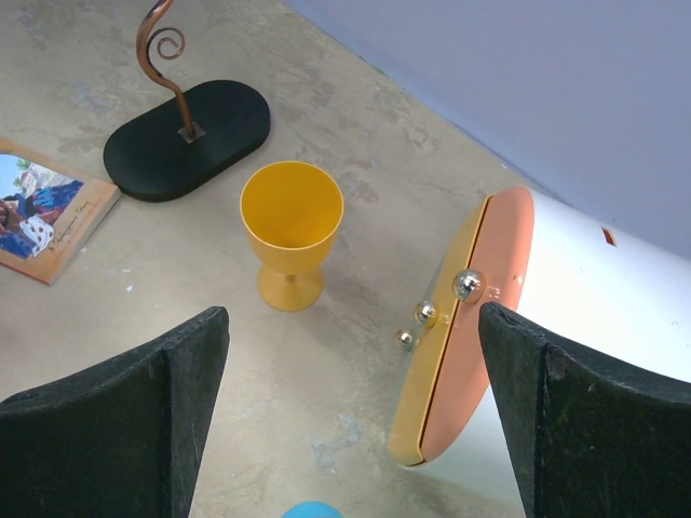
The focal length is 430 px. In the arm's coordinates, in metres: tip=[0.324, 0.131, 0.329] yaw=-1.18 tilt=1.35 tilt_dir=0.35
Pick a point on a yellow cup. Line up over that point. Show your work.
Yellow cup: at (292, 202)
Where the gripper would land: (304, 415)
Offset right in the image ≈ -0.026 m
Offset up in the image ≈ 0.172 m
Image right, in the arm's axes = (cos(yaw), sin(yaw)) = (cos(-1.18), sin(-1.18)) = (0.381, -0.925)
Image up, in the arm's axes = (-sin(yaw), cos(yaw)) = (0.925, 0.381)
Move = offset right × image right + offset up × image up = -0.026 × (0.381, -0.925) + 0.172 × (0.925, 0.381) = (0.149, 0.090) m
New position = tip + move = (0.324, 0.131) + (0.149, 0.090) = (0.473, 0.221) m
Length of the move = √(0.149² + 0.090²) = 0.174 m
Lined up before moving (within 0.02 m)? 0.174 ≥ 0.02, so no
